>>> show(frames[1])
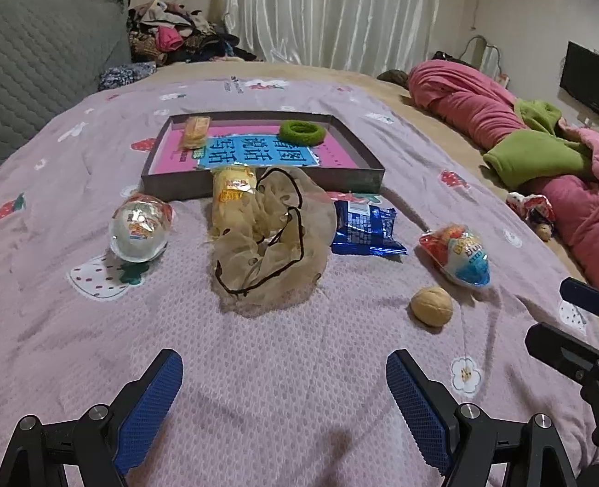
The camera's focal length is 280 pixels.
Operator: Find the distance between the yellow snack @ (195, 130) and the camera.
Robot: Approximately 39.8 cm.
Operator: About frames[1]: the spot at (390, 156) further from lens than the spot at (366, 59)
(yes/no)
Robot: no
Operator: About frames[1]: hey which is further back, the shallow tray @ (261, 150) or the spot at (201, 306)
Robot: The shallow tray @ (261, 150) is further.
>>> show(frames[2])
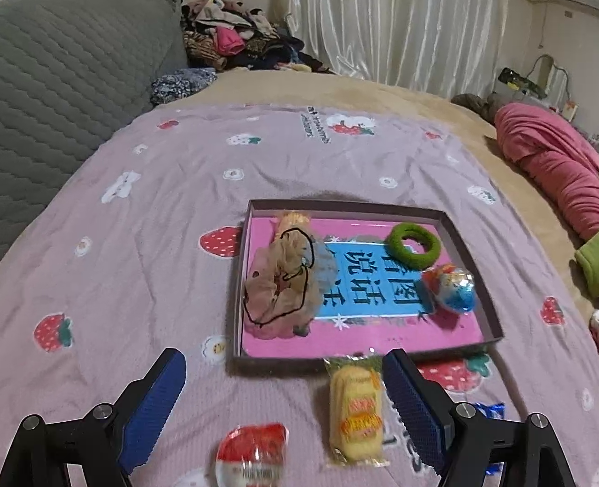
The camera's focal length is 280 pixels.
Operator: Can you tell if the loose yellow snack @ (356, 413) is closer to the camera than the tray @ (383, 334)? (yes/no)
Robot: yes
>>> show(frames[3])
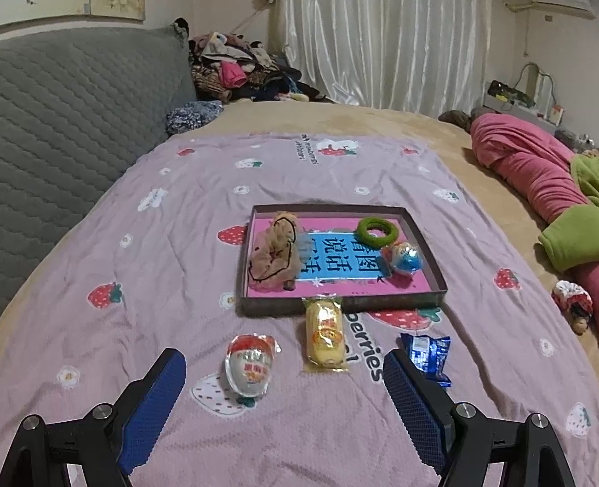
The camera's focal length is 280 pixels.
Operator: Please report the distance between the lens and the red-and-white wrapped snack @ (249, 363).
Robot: 26.7 cm.
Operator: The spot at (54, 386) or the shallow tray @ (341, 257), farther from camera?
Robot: It would be the shallow tray @ (341, 257).
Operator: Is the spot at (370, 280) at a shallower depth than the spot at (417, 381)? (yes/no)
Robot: no
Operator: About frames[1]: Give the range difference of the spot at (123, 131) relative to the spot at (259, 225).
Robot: Looks like 22.0 cm.
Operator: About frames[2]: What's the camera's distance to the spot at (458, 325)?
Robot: Looks like 29.7 cm.
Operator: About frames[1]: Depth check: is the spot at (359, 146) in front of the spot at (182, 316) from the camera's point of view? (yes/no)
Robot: no
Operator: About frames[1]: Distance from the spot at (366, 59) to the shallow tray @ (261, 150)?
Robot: I'd say 277.4 cm.
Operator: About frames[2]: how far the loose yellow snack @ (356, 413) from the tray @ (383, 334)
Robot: It's about 10.9 cm.
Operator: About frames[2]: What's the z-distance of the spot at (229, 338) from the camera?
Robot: About 27.2 cm from the camera.
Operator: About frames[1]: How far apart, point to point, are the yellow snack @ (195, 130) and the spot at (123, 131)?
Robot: Straight line: 18.4 cm.
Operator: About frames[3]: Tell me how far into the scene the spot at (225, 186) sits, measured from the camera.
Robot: 63.8 cm.
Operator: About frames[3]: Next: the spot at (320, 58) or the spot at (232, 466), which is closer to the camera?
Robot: The spot at (232, 466), by the look of it.
